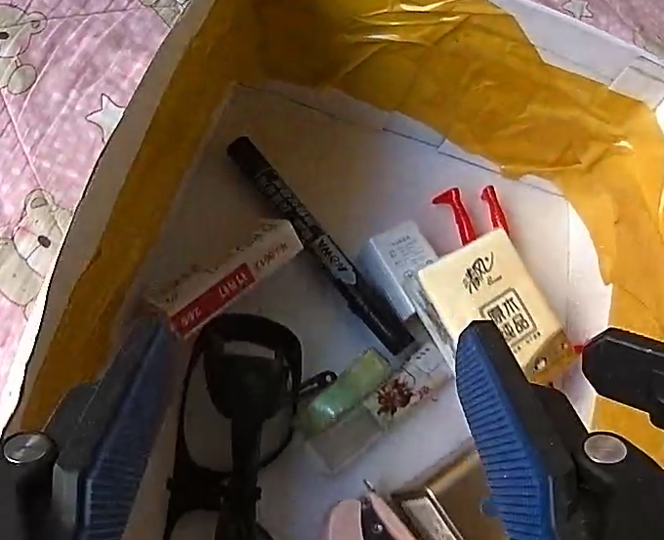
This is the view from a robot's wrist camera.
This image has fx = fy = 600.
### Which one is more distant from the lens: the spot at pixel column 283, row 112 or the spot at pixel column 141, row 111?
spot at pixel column 283, row 112

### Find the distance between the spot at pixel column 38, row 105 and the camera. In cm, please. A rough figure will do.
29

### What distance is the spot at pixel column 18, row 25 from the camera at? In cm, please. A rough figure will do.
29

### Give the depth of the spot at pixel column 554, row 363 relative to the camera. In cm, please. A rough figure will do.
26

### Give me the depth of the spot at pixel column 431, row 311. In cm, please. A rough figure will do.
27

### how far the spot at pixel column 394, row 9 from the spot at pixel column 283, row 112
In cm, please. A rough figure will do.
9

